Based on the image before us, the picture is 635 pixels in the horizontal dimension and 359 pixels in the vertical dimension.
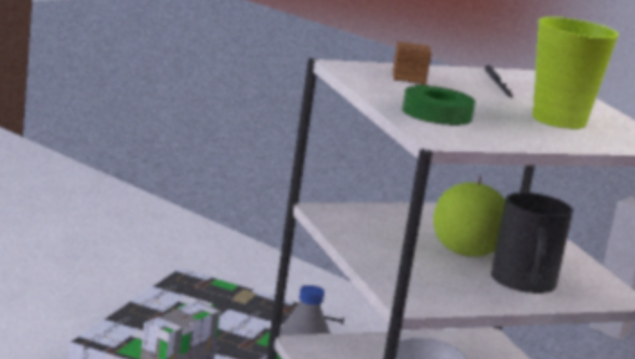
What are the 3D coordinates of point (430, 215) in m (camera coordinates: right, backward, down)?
(0.126, -1.487, 0.040)

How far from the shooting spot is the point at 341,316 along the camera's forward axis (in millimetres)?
2010

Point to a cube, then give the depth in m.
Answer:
(412, 64), 1.369 m

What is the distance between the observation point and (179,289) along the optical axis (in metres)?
1.881

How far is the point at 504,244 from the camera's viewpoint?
1.315 metres

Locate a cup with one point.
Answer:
[569,71]

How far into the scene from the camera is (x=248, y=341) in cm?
175.5

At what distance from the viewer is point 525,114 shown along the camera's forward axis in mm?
1323

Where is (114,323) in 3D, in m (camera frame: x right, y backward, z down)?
(-0.265, -1.752, 0.189)

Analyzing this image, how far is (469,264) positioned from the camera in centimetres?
136.4

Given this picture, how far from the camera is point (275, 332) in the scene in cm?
150.9

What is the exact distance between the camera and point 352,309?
204.0cm
